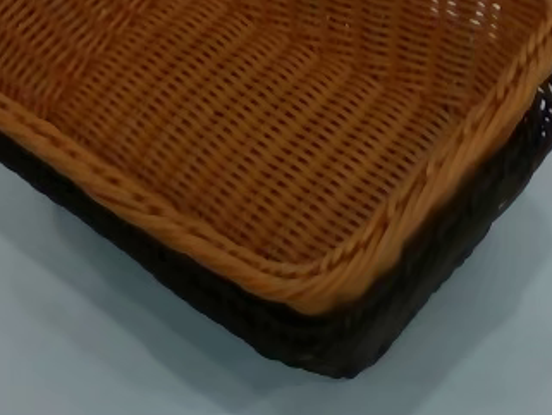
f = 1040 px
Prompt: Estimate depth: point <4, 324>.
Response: 0.566 m

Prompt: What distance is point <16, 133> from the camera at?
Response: 0.472 m

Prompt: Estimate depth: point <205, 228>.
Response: 0.422 m

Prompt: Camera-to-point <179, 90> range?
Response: 0.578 m

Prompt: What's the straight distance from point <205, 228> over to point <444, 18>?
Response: 0.170 m

